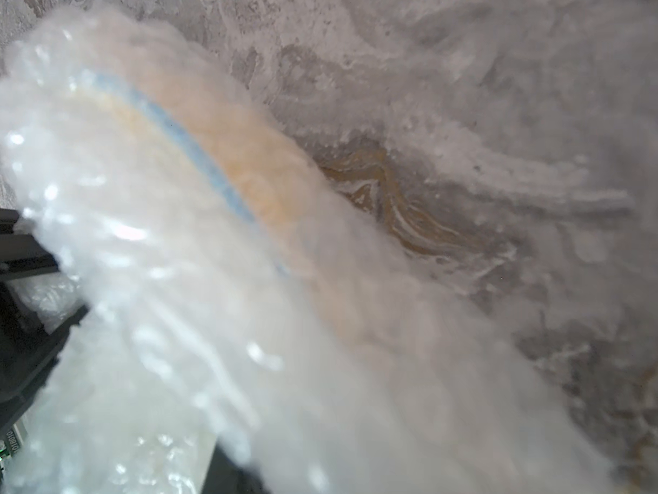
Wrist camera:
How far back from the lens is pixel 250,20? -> roughly 12.7 cm
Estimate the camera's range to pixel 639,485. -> roughly 9.6 cm
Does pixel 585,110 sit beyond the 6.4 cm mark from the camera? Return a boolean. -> true
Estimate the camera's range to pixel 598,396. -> roughly 9.7 cm
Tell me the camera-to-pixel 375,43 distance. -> roughly 10.7 cm
